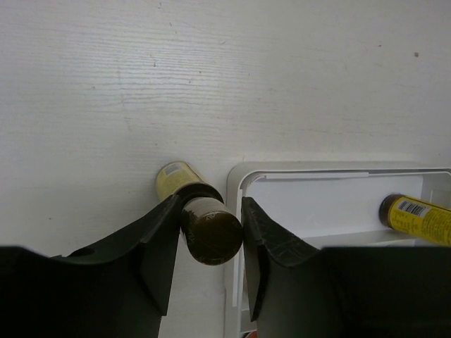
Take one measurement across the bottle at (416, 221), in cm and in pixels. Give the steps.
Real size ≈ 3.9 cm
Edge pixels: (412, 234), (423, 201)
Apparent size = sqrt((423 - 412)^2 + (234 - 201)^2) = 35 px
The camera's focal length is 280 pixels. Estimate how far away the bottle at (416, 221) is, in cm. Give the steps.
Depth = focal length * real size / apparent size = 280 * 3.9 / 35 = 31.2 cm
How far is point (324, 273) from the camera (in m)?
0.035
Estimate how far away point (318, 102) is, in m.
0.305
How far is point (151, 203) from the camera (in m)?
0.272
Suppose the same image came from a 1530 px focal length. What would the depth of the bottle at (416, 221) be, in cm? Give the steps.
Depth = focal length * real size / apparent size = 1530 * 3.9 / 35 = 170.5 cm
